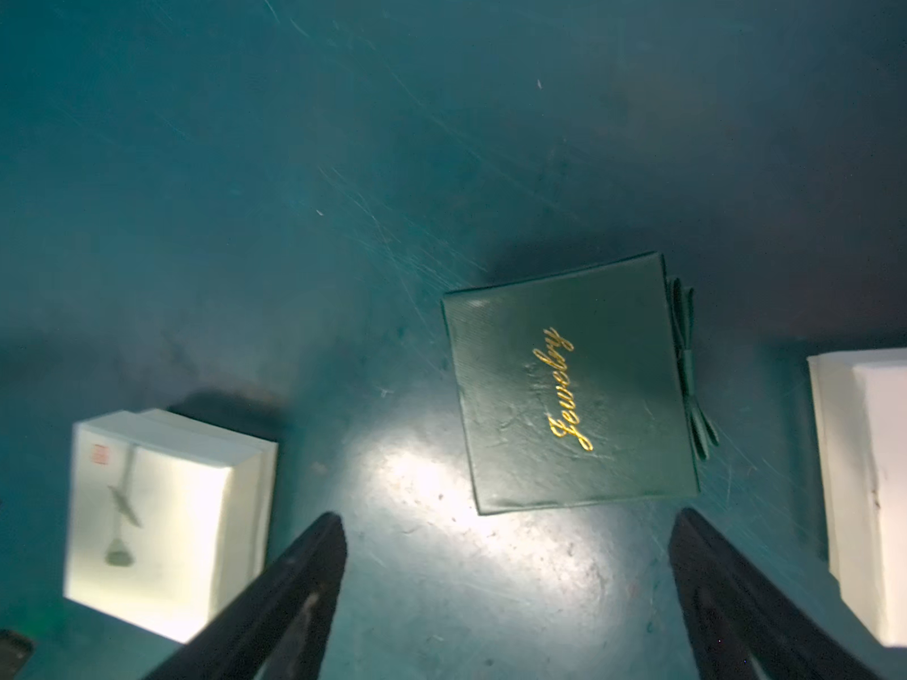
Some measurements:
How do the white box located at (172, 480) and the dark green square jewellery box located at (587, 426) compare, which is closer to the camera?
the dark green square jewellery box
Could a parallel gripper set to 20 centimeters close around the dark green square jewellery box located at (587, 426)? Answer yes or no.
yes
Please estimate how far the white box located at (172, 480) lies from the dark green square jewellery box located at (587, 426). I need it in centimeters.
~19.5 centimeters
